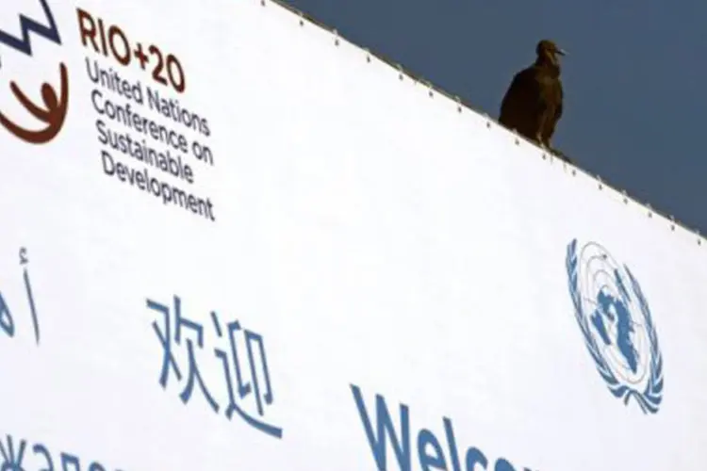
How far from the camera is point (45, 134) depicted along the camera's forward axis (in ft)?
45.9

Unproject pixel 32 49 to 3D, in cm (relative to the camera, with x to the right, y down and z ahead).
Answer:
(-150, -87, 1407)

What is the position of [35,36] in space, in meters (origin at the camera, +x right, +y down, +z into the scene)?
(-1.49, -0.94, 14.12)

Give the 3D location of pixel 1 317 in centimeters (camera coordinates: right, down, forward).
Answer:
(-156, 36, 1330)

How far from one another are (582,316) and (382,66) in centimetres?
232

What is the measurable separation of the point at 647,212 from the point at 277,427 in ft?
17.9

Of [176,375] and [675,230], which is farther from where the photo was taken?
[675,230]

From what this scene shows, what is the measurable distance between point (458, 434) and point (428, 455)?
1.26 feet

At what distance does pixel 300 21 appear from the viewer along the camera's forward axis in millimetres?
16469

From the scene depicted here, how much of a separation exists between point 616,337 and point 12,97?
240 inches

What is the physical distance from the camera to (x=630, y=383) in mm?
18922

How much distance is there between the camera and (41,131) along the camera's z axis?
13.9 metres

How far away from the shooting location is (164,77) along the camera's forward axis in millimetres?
15023

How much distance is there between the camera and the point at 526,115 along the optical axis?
1953 centimetres

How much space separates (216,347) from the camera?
14.7 meters

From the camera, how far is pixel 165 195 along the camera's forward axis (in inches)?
578

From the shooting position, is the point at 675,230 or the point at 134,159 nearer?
the point at 134,159

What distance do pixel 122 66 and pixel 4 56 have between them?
996mm

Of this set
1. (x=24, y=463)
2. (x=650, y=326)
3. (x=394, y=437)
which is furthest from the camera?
(x=650, y=326)

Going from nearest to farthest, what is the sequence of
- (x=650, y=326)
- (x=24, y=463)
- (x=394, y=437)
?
(x=24, y=463), (x=394, y=437), (x=650, y=326)

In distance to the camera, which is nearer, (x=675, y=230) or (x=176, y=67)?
(x=176, y=67)

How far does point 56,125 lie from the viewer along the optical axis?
14.1m

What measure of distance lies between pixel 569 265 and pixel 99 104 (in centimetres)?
489
